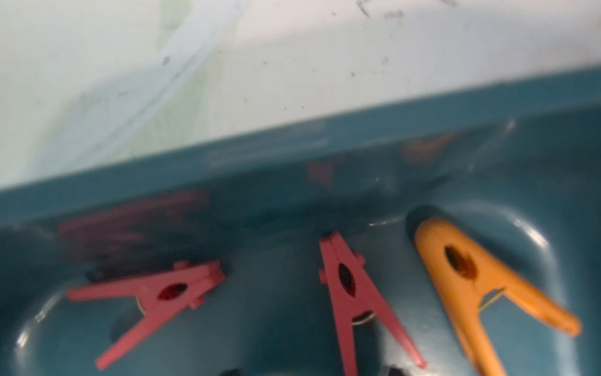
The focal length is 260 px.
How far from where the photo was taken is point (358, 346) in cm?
9.3

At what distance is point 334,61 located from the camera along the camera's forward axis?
0.11m

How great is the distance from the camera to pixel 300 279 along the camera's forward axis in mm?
97

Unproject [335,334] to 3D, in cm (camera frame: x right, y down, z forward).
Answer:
(1.3, 5.3, 9.5)

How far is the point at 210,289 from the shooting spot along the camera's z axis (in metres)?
0.10

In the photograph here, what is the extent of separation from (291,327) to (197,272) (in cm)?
4.0

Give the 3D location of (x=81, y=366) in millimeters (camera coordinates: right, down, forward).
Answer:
(-86, 66, 101)

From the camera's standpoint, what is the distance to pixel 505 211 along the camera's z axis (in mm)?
93

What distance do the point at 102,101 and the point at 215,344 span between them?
3.94 inches

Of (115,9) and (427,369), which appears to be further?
(115,9)

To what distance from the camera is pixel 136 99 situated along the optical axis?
112mm

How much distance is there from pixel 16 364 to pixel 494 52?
0.22 meters

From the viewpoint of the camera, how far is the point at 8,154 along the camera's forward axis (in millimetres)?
115

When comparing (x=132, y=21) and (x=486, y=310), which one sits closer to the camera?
(x=486, y=310)

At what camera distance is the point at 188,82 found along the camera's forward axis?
0.11 metres

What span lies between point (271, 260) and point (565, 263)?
10.7 cm

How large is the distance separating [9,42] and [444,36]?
170 millimetres

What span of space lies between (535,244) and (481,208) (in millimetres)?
24

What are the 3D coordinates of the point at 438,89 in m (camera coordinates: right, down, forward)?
(0.053, -0.034, 0.103)

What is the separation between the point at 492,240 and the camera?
9.3cm
